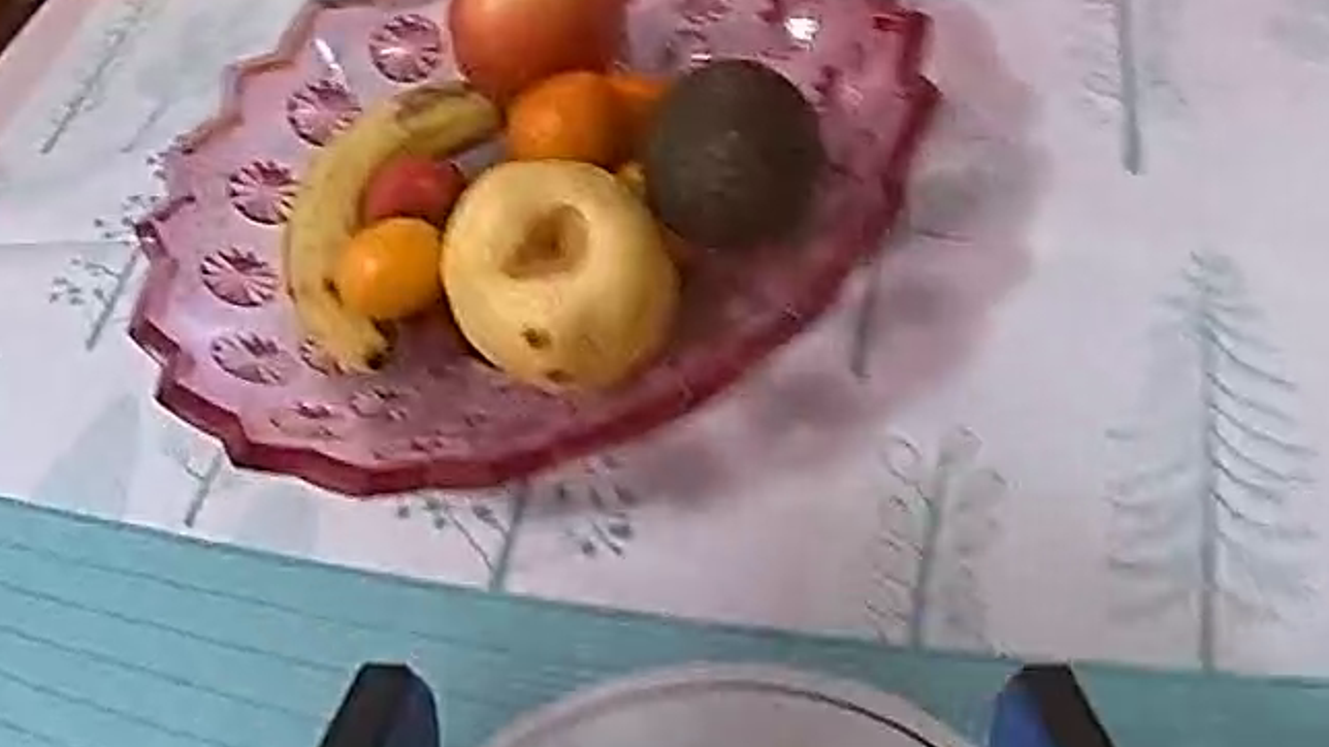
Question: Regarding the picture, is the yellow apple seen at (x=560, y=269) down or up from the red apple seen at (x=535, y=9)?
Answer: Down.

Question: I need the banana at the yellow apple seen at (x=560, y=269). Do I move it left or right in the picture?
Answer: Right.

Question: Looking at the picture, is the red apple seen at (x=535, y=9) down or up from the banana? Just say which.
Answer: Up.

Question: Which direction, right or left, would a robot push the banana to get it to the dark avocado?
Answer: Right.

